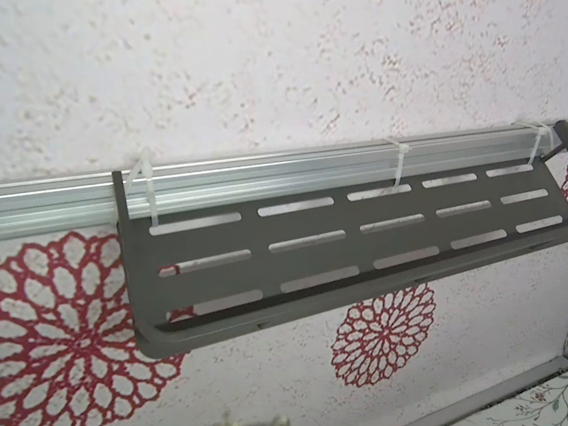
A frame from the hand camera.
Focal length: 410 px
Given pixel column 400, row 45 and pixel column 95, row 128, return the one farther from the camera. pixel column 400, row 45
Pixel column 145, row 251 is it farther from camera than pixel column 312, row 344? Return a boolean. false
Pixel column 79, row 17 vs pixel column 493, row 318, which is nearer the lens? pixel column 79, row 17
